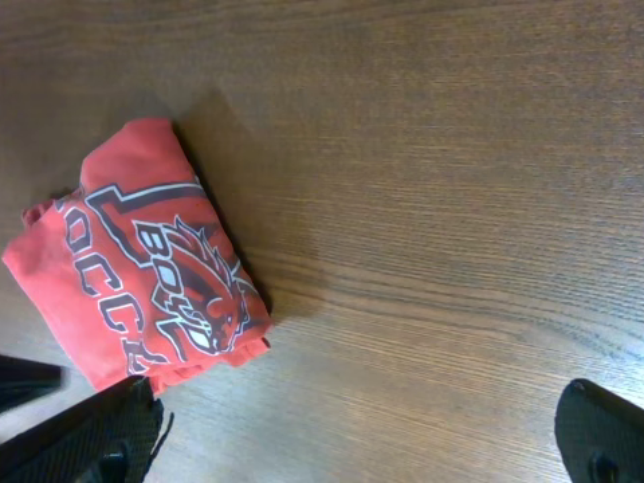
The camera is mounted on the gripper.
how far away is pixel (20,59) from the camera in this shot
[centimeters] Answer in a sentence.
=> The depth of pixel (20,59) is 37.8 cm.
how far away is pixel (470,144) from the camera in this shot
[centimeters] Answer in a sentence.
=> Measured from the camera, pixel (470,144) is 22.3 cm away.
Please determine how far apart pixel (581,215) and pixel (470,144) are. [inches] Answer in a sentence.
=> The distance from pixel (581,215) to pixel (470,144) is 2.6 in.
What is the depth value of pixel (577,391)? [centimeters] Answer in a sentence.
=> Relative to the camera, pixel (577,391) sits at a depth of 8.5 cm.
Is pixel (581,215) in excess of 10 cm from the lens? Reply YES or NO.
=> YES
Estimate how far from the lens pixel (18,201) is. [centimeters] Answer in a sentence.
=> The range from the camera to pixel (18,201) is 43.5 cm.
